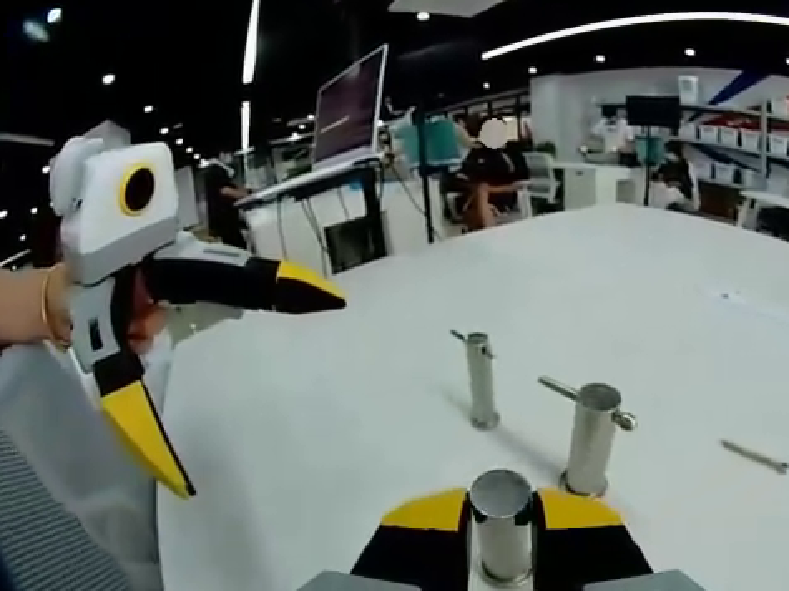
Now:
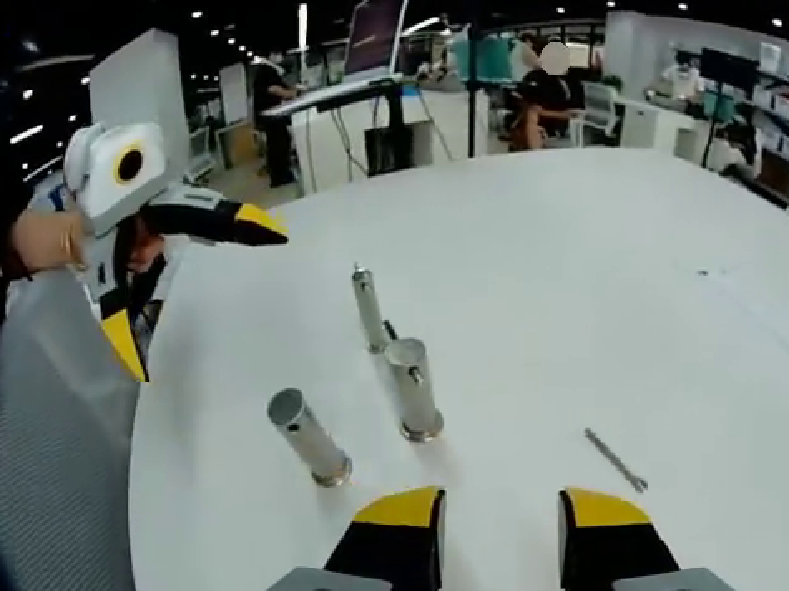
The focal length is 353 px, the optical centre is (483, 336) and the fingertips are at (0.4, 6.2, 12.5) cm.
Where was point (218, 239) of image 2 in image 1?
[249, 307]
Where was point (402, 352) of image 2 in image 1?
[601, 398]
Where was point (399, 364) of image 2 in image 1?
[595, 412]
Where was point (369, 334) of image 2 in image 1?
[475, 409]
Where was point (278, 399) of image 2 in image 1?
[482, 482]
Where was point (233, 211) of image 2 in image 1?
[271, 269]
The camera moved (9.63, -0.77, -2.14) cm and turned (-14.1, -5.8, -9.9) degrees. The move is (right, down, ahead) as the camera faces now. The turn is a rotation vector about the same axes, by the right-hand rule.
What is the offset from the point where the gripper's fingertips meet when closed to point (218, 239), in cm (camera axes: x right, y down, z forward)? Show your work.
Same point in image 1: (249, 307)
Lens distortion: too large to triangulate
Estimated depth ≈ 20.6 cm
Right of the camera ≈ -20.3 cm
Down from the camera ≈ -7.4 cm
Offset = (right, down, depth) − fingertips = (-20.3, -7.4, 20.6) − (0.4, 6.2, 12.5) = (-20.7, -13.6, 8.1) cm
Between the fingers? no
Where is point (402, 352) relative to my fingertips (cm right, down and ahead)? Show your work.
Same point in image 1: (601, 398)
Lens distortion: small
Corrected for the turn = (601, 398) rotated by (14.1, 5.8, 9.9) degrees = (634, 334)
Parallax in x = 634 − 402 = 232 px
Pixels from centre = 634 − 483 = 151 px
Depth = (focal length × move right − pixels from centre × move ahead) / parallax = (353 × 9.63 − 151 × (-2.14)) / 232 = (3399.39 − (-323.14)) / 232 = 3722.53 / 232 = 16.0 cm
Right of the camera = (x − centre x) × depth / focal length = (402 − 483) × 16.0 / 353 = -3.7 cm
Down from the camera = (y − centre y) × depth / focal length = (352 − 336) × 16.0 / 353 = 0.7 cm
Offset = (right, down, depth) − fingertips = (-3.7, 0.7, 16.0) − (0.4, 6.2, 12.5) = (-4.1, -5.5, 3.5) cm
Between the fingers? no
